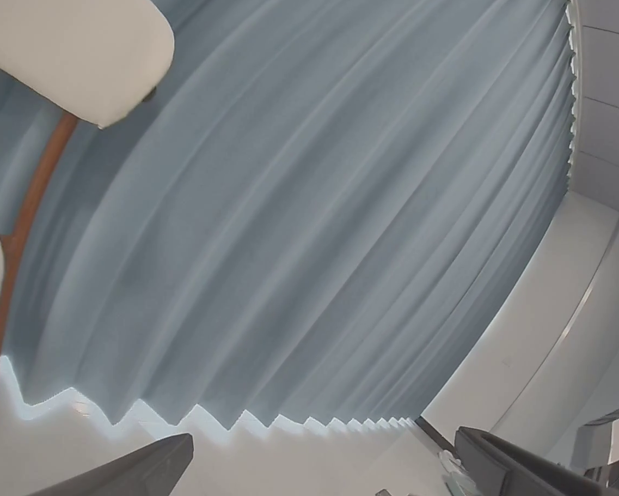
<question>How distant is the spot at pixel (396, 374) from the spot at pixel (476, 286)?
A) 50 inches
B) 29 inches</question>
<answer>B</answer>
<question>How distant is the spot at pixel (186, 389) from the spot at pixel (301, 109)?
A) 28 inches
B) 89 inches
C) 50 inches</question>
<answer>A</answer>
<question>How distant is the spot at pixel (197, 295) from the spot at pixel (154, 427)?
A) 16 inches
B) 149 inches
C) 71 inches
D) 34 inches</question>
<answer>A</answer>
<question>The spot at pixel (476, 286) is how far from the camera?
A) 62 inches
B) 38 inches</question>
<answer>A</answer>
